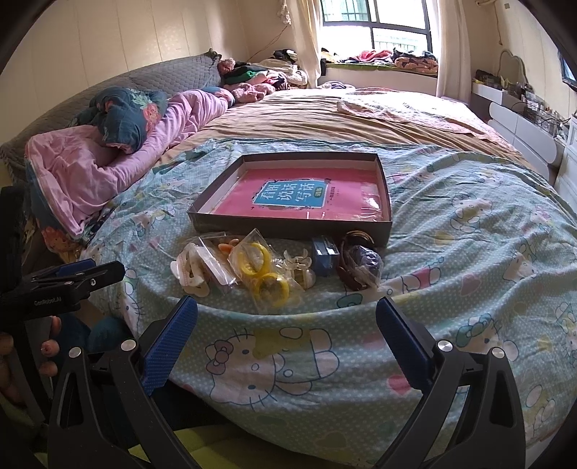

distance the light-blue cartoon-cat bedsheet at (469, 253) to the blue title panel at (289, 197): 29.9 centimetres
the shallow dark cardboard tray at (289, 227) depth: 28.6 centimetres
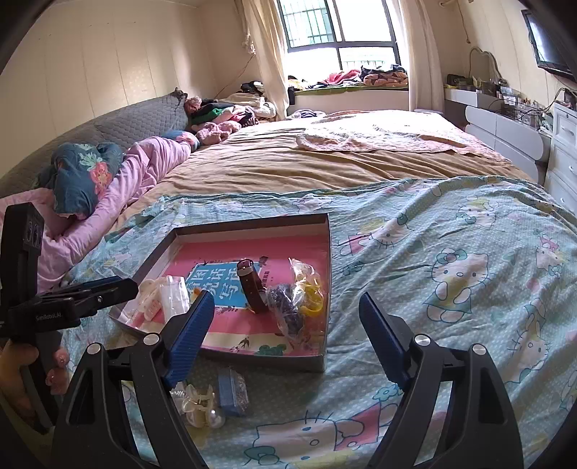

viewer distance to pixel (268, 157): 78.4 centimetres
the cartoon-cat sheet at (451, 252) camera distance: 23.9 centimetres
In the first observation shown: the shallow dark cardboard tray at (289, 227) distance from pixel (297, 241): 2.5 centimetres
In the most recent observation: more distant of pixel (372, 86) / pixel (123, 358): pixel (372, 86)
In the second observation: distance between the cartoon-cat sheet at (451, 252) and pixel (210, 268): 35.8 centimetres
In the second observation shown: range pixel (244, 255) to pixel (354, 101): 265.8 centimetres
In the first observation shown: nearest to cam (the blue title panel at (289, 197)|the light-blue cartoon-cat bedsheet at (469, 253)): the light-blue cartoon-cat bedsheet
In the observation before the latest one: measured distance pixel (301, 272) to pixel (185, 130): 100.4 centimetres
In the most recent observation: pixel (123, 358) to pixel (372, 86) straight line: 290.2 centimetres
